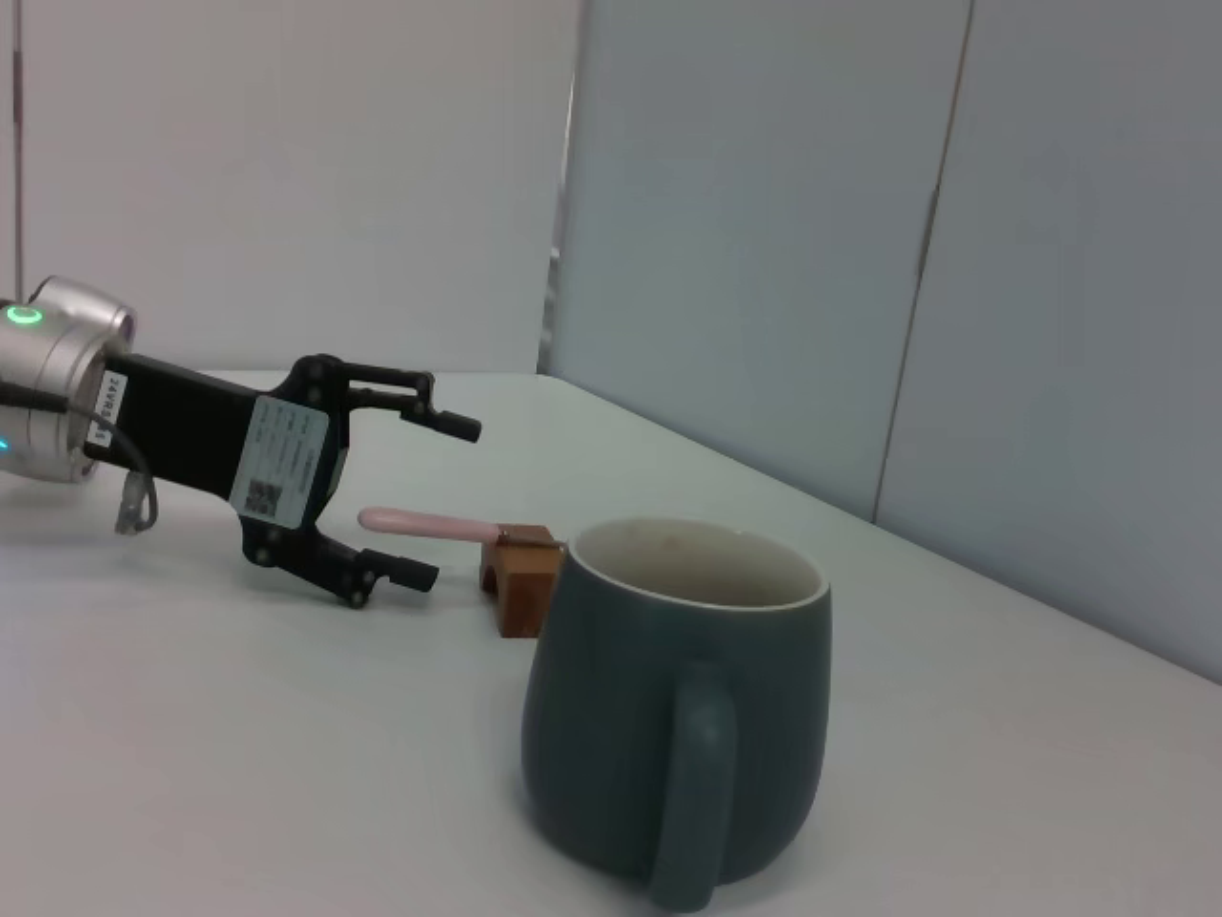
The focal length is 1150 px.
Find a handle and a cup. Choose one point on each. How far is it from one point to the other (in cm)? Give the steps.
Handle: at (701, 744), depth ~ 29.0 cm
Cup: at (676, 715), depth ~ 29.9 cm
Difference in the image plane ~ 0.8 cm
Depth difference = 29.9 - 29.0 = 0.9 cm
Distance = sqrt(difference in the image plane**2 + depth difference**2) = sqrt(0.8**2 + 0.9**2) = 1.2 cm
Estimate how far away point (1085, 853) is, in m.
0.39
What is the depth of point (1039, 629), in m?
0.59
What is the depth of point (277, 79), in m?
0.85
